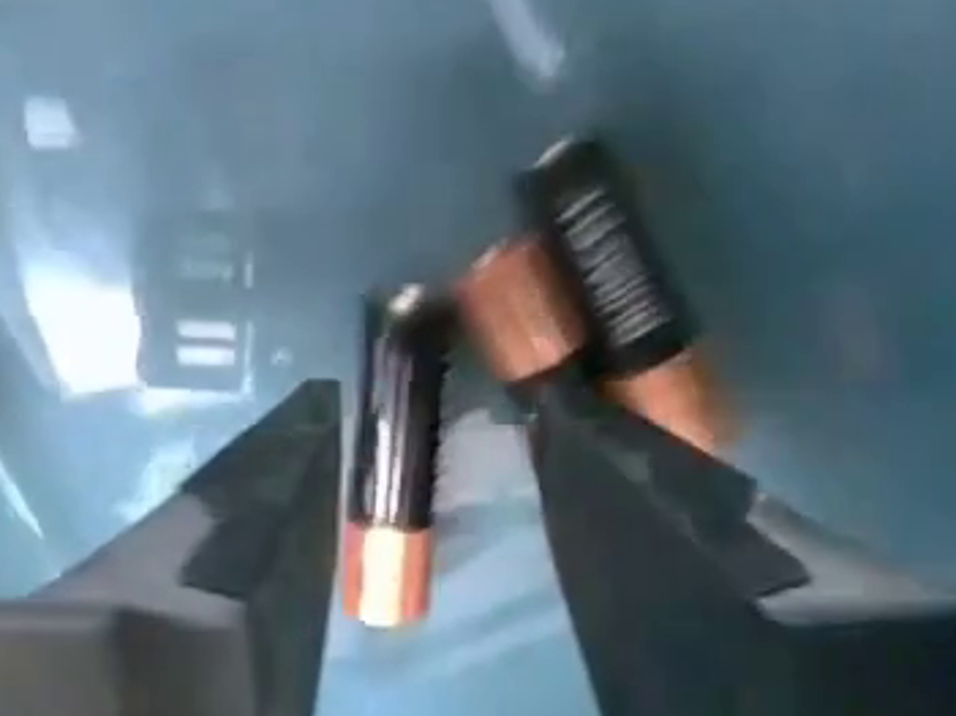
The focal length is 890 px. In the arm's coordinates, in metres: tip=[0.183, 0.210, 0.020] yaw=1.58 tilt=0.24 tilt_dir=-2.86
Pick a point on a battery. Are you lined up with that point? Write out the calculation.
Battery: at (393, 456)
Going straight down, the gripper lands at: (449, 382)
Offset right in the picture ≈ -0.008 m
Offset up in the picture ≈ -0.011 m
Picture right, in the arm's axes = (cos(yaw), sin(yaw)) = (cos(1.58), sin(1.58)) = (-0.009, 1.000)
Picture up, in the arm's axes = (-sin(yaw), cos(yaw)) = (-1.000, -0.009)
Move = offset right × picture right + offset up × picture up = -0.008 × (-0.009, 1.000) + (-0.011) × (-1.000, -0.009) = (0.011, -0.008) m
Target = tip + move = (0.183, 0.210) + (0.011, -0.008) = (0.194, 0.202) m
Length of the move = √(0.011² + (-0.008)²) = 0.014 m
Lined up (within 0.02 m)? 0.014 < 0.02, so yes
